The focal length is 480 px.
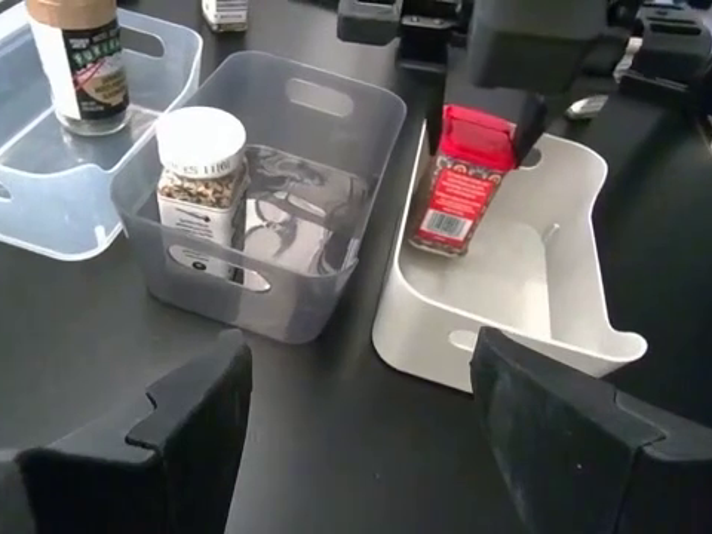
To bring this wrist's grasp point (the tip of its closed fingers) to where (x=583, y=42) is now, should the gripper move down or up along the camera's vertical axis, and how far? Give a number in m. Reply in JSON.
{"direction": "up", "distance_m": 0.111}

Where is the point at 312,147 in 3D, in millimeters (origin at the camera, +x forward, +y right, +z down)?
(417, -39, -103)

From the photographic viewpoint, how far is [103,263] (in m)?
0.32

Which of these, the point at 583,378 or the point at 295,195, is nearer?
the point at 583,378

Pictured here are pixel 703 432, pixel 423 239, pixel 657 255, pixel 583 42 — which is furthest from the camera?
pixel 657 255

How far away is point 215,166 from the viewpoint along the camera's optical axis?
241mm

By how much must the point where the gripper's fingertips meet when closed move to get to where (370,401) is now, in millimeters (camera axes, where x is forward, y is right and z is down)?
(195, 8, 64)

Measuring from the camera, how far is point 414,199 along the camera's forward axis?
364 mm

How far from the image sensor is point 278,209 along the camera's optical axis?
0.39 metres

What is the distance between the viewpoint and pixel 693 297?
439 mm

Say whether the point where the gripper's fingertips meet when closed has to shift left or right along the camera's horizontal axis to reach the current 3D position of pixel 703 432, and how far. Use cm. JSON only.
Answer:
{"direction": "right", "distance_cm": 4.5}

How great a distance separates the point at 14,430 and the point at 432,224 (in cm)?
28.7

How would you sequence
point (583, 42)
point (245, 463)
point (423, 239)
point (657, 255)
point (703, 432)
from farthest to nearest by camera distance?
1. point (657, 255)
2. point (423, 239)
3. point (245, 463)
4. point (583, 42)
5. point (703, 432)

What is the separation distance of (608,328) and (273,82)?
0.30 m

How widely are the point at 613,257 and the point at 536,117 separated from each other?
0.23 m

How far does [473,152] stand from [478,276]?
125 millimetres

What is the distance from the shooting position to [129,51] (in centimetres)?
39.0

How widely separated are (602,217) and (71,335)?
0.47 meters

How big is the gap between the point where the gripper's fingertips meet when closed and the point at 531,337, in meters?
0.17

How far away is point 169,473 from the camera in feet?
0.19

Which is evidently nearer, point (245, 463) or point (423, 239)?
point (245, 463)

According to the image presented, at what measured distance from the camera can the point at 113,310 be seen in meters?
0.30

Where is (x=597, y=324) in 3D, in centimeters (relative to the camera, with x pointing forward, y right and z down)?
(30.6, 14.7, 3.5)

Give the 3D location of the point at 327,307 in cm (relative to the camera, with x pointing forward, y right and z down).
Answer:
(28.8, -1.8, 2.5)

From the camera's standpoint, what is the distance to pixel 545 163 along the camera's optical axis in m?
0.40

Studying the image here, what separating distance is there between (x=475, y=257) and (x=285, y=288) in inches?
7.84

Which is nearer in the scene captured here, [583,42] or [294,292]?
[583,42]
